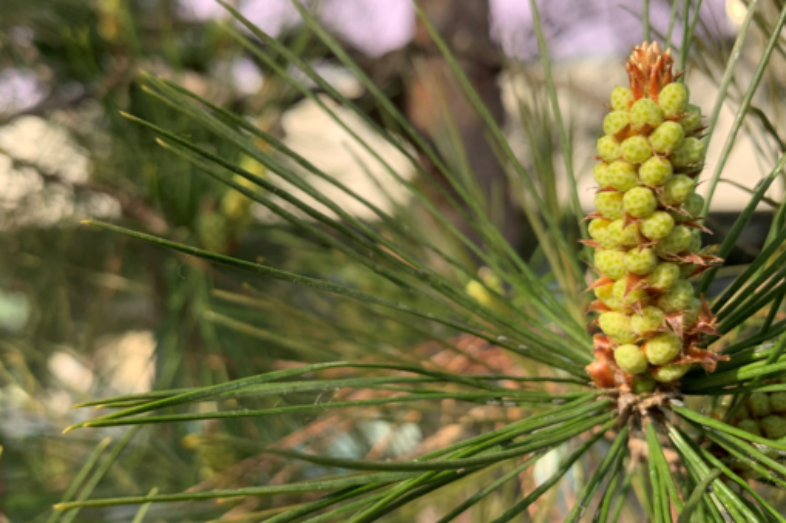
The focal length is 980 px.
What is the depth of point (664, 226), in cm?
15.2
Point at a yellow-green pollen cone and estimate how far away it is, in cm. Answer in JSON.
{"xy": [650, 232], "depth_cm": 15.3}
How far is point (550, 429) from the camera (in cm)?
16.1
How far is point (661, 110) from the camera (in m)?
0.151
